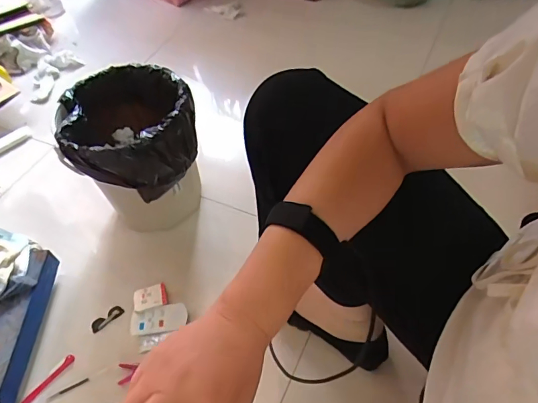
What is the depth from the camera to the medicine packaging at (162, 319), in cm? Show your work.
Edge pixels: (129, 326), (188, 314)
Real size across the line of sight ≈ 10.8 cm
Apparent size = sqrt((188 - 129)^2 + (326 - 314)^2) = 60 px
Focal length ≈ 420 px
Depth = focal length * real size / apparent size = 420 * 10.8 / 60 = 75.6 cm
